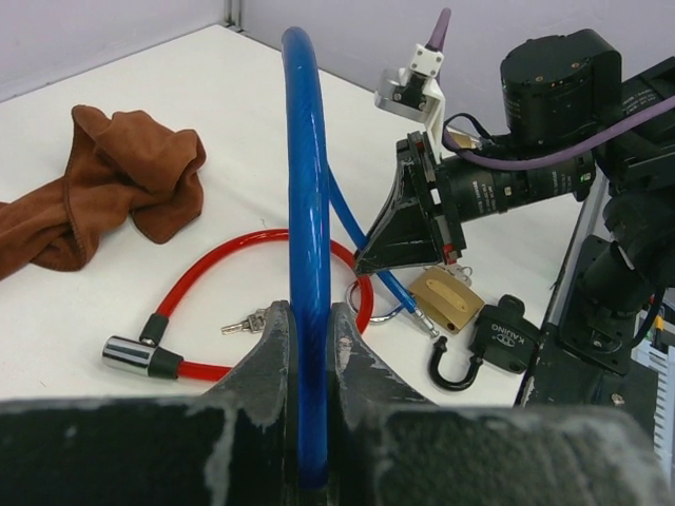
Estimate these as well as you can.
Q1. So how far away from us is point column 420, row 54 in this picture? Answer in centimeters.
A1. 31.5 centimeters

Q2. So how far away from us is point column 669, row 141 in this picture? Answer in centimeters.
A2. 31.7 centimeters

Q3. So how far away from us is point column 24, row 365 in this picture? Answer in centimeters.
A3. 35.3 centimeters

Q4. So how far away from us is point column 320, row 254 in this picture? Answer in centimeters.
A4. 12.9 centimeters

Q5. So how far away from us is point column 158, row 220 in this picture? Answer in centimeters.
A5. 47.2 centimeters

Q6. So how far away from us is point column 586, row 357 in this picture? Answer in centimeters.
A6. 45.0 centimeters

